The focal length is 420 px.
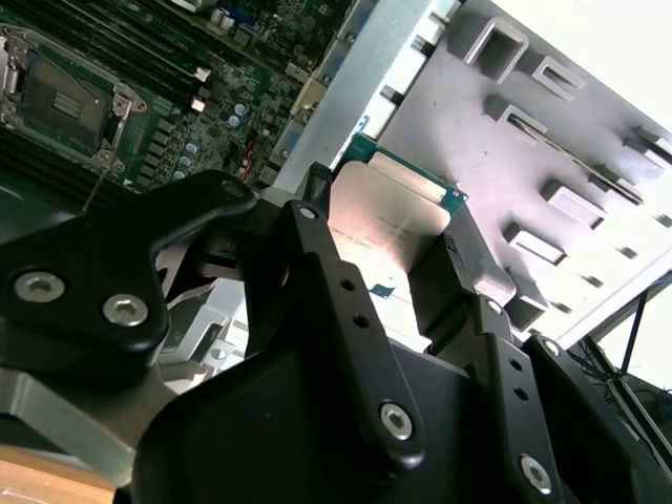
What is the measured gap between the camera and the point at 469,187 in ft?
1.134

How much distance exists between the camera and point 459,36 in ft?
0.915

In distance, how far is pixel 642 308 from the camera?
121.0cm

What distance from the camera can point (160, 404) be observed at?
0.066 metres

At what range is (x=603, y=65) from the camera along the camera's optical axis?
0.964 feet

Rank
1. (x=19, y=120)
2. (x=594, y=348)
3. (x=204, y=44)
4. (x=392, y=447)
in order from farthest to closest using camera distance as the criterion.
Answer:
1. (x=594, y=348)
2. (x=19, y=120)
3. (x=204, y=44)
4. (x=392, y=447)

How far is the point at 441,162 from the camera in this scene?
1.099 ft

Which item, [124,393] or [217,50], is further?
[217,50]

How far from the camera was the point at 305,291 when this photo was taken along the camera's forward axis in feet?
0.290

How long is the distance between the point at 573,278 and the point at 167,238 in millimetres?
417

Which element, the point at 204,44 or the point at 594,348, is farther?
the point at 594,348

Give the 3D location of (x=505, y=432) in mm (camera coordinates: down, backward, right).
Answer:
(33, -74, 30)

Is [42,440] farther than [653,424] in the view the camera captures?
No

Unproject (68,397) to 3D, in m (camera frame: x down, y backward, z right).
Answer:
(0.022, -0.061, -0.039)

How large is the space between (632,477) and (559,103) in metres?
0.296

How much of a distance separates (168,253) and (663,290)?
1.551 m

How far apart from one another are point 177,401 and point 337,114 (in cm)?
12.2

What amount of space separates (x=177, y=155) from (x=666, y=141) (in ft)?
1.191

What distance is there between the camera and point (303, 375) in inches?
2.92

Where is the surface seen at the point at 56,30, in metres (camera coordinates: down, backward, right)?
(-0.147, -0.276, -0.187)

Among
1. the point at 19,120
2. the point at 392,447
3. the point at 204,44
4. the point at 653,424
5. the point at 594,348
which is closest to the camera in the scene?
the point at 392,447

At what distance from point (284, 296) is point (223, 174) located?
1.59 inches

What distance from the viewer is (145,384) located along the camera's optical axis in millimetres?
68
